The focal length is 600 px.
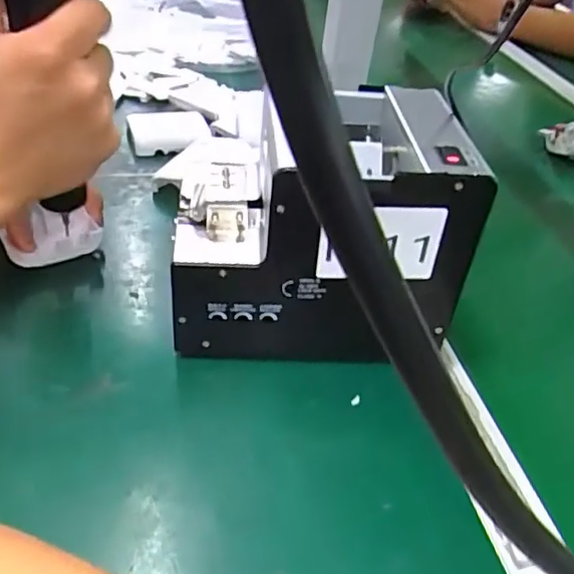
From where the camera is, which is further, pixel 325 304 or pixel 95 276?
pixel 95 276

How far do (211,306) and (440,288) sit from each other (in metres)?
0.14

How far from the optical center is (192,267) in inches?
13.95

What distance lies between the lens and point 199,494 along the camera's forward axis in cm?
34.3

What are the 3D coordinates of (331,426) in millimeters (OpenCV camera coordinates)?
(28, 88, 376)

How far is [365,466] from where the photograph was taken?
0.35 meters

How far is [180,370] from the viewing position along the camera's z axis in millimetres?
398

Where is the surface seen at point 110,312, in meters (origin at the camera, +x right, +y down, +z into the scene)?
(-0.126, 0.018, 0.427)

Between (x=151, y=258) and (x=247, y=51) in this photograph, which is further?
(x=247, y=51)

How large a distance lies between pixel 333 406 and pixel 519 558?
0.438ft

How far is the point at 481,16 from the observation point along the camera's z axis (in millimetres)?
1024

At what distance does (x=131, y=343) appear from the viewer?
0.41 meters

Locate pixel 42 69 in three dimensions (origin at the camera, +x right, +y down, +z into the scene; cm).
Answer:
(-13.1, -11.7, 32.1)

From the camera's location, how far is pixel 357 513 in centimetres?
33.4

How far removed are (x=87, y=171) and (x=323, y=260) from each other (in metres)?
0.16

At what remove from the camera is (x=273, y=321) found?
0.38 m

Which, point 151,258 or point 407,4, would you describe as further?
point 407,4

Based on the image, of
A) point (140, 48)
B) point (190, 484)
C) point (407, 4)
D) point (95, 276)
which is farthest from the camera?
point (407, 4)

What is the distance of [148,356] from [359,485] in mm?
161

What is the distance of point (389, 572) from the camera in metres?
0.31

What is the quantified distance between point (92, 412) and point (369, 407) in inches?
6.84

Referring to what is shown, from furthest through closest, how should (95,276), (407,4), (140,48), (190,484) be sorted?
1. (407,4)
2. (140,48)
3. (95,276)
4. (190,484)

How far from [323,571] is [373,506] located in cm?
4.6
